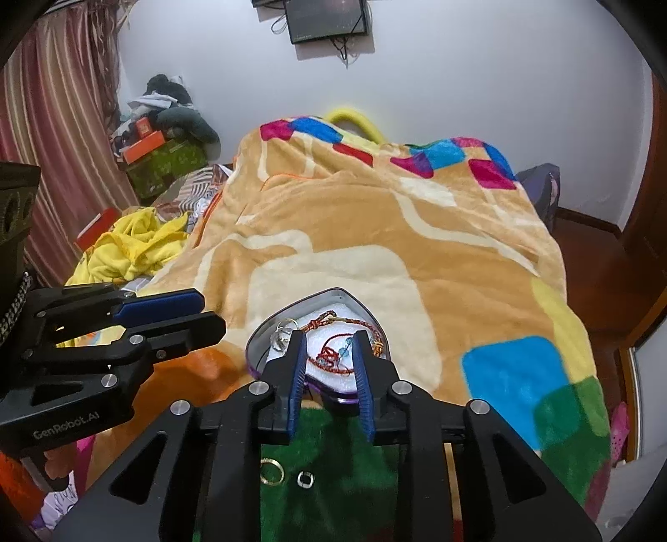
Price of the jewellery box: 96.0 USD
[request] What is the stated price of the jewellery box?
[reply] 96.0 USD
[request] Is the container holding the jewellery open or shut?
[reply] It is open.
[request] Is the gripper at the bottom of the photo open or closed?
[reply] The gripper is open.
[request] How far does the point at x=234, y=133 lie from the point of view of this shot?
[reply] 1438 mm.
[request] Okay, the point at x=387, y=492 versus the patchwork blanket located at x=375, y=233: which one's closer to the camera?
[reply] The point at x=387, y=492.
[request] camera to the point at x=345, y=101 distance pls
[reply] 1141 mm.
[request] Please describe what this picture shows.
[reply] The picture shows a black gripper with blue-edged jaws over a colourful blanket on which a small container of jewellery and two loose rings rest, with a cluttered pile, a curtain and a pale wall in the background.
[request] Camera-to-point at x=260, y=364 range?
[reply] 167 mm.
